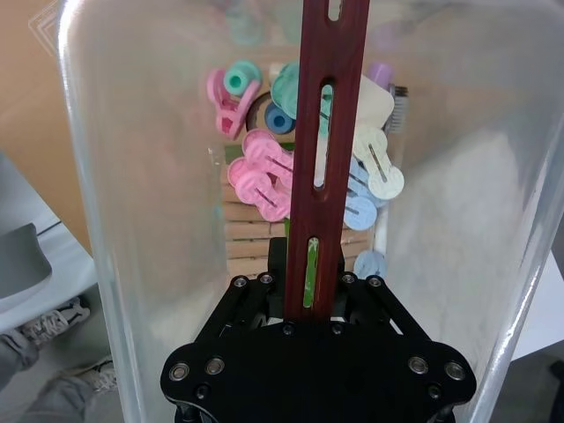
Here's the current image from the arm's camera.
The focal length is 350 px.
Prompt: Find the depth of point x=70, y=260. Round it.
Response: ~0.74 m

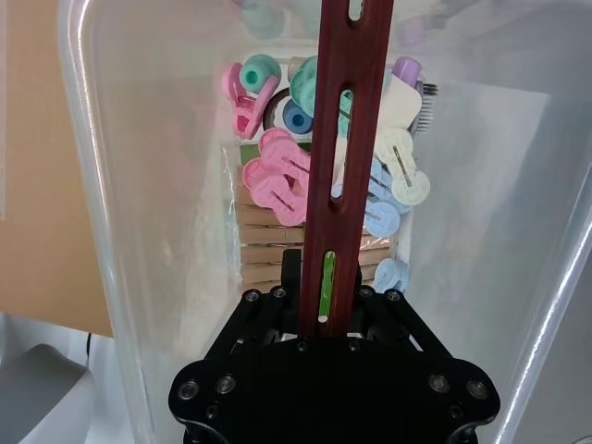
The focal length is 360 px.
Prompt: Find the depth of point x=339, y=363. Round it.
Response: ~0.12 m

